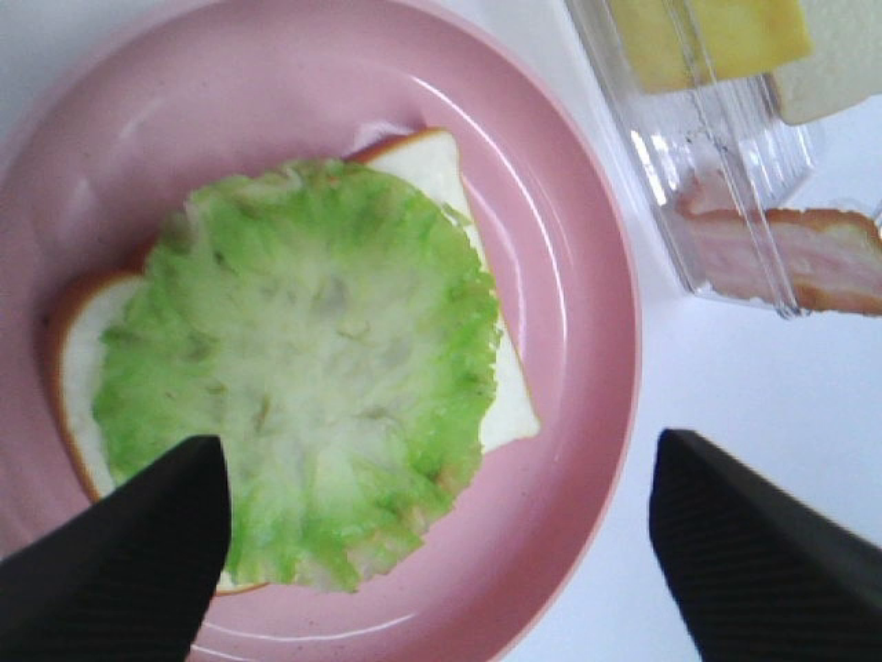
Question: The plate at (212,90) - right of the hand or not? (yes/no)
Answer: No.

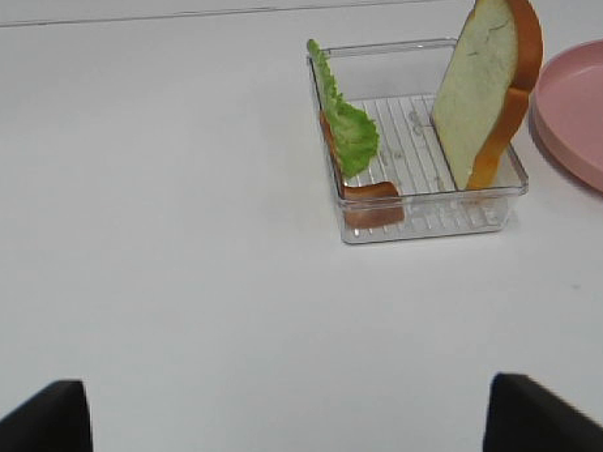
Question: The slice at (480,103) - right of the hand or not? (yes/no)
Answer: Yes.

